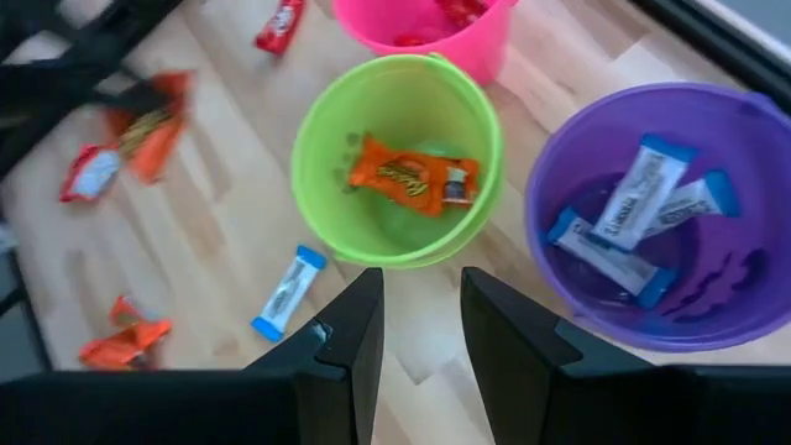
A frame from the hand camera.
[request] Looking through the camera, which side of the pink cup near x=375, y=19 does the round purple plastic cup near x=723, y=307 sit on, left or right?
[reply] Right
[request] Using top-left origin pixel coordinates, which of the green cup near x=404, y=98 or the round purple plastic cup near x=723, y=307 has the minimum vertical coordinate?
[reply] The green cup
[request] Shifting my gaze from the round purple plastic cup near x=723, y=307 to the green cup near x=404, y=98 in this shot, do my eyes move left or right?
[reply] Left
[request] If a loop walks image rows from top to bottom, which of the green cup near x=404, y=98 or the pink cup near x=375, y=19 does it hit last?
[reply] The green cup
